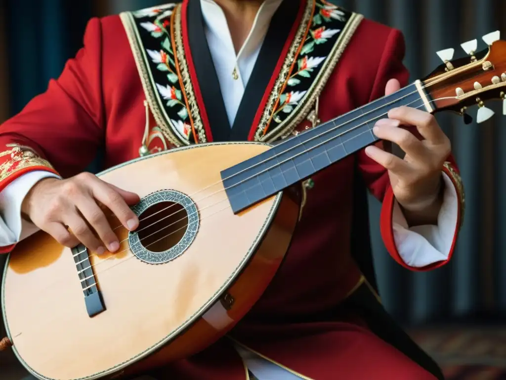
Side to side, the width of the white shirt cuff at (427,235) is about 12 centimeters.
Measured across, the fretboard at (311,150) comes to 5 centimeters.
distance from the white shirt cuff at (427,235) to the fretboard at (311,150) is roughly 24 centimeters
